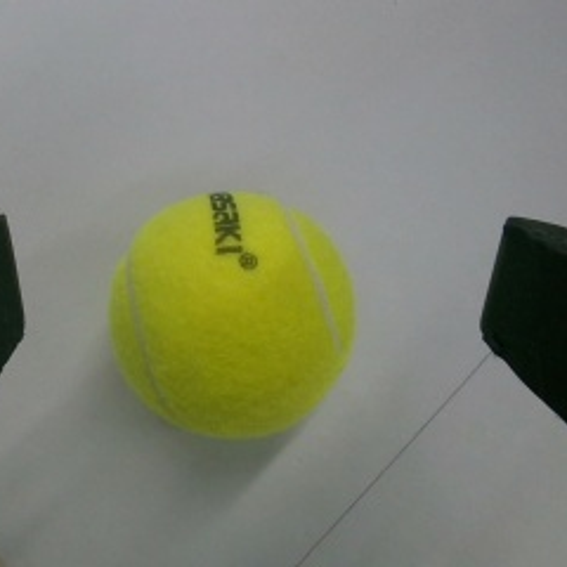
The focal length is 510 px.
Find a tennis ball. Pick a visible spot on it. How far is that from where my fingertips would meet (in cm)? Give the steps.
Where the fingertips would meet: at (242, 261), depth ≈ 10.8 cm
Tennis ball: at (232, 313), depth ≈ 10.9 cm
Forward = object depth − fingertip depth = 10.9 − 10.8 = 0.1 cm
Right of the fingertips ≈ -0.2 cm
Down from the fingertips ≈ 1.1 cm
Straight-line distance = √(forward² + right² + down²) = √(0.1² + (-0.2)² + 1.1²) = 1.1 cm
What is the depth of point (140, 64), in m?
0.200
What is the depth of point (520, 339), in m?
0.085
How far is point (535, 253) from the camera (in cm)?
8.2
